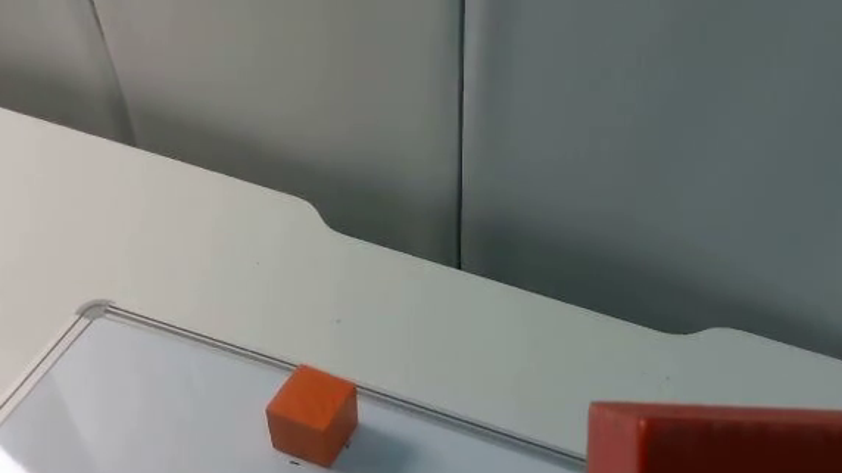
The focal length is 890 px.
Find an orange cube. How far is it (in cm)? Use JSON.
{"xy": [312, 413], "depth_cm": 65.0}
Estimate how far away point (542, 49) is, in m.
0.69
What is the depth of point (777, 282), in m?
0.78
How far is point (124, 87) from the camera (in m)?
0.94
